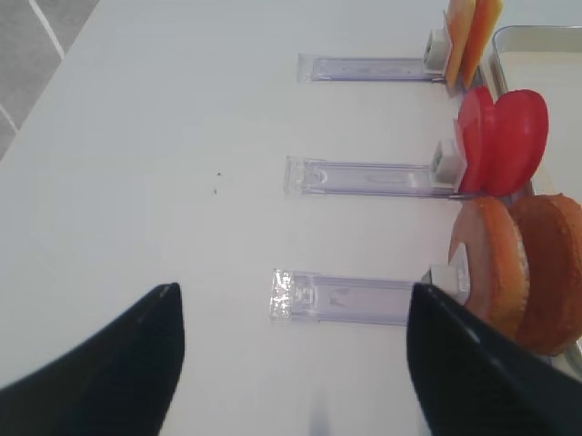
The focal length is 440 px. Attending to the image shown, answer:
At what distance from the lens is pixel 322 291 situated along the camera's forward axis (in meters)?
0.334

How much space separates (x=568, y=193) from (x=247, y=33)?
375 millimetres

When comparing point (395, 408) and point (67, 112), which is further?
point (67, 112)

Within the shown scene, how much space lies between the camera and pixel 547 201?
10.50 inches

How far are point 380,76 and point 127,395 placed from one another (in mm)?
440

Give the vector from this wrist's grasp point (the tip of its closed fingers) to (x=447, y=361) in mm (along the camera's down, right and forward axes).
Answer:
(7, 32, -25)

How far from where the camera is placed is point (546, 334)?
0.256 m

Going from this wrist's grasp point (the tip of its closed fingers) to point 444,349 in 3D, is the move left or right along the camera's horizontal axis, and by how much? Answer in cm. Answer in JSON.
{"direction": "right", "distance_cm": 3.2}

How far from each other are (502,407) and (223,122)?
40.0 centimetres

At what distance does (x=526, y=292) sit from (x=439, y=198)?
0.513ft

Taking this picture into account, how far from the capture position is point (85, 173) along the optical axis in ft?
1.353

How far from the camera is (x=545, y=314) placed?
0.844 ft

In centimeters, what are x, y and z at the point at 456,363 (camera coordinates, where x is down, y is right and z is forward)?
(3.4, 3.4, 9.2)

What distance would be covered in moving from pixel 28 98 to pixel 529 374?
1.693 ft

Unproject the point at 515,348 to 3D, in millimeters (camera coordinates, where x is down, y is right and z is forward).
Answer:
(29, 43, 86)

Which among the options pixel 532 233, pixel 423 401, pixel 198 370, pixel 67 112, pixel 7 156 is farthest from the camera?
pixel 67 112

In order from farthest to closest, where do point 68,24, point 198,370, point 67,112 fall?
1. point 68,24
2. point 67,112
3. point 198,370

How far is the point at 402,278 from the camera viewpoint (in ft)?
1.106

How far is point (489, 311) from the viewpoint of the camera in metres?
0.242

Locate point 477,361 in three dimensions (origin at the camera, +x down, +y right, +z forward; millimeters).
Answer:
(30, 34, 83)

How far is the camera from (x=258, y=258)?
35.3 cm

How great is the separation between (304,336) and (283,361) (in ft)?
0.072

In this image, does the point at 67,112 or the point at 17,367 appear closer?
the point at 17,367

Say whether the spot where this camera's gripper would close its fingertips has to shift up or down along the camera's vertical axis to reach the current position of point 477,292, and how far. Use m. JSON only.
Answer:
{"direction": "down", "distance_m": 0.027}

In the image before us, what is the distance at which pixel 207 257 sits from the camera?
1.169ft

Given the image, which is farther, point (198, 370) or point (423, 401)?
point (198, 370)

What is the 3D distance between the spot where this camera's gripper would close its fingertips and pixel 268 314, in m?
0.213
